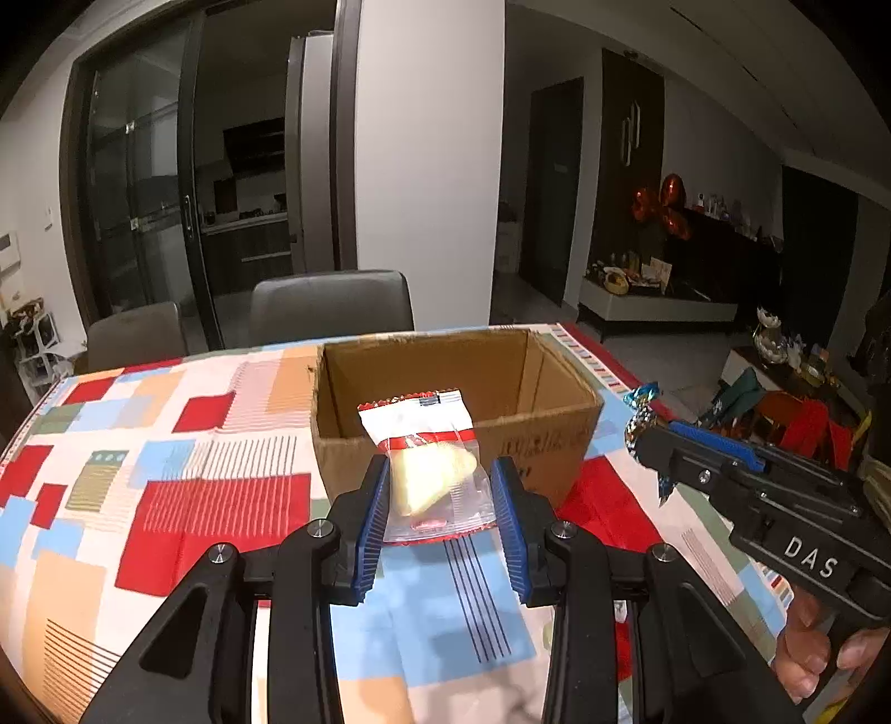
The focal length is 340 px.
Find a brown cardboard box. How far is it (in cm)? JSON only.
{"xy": [524, 390], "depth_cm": 41.1}
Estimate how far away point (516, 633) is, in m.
0.23
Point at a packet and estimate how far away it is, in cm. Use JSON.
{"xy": [440, 496], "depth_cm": 11.4}
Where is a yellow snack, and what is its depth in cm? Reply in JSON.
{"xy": [425, 473], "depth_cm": 11.7}
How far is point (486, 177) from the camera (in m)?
1.24
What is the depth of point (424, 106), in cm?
101.6
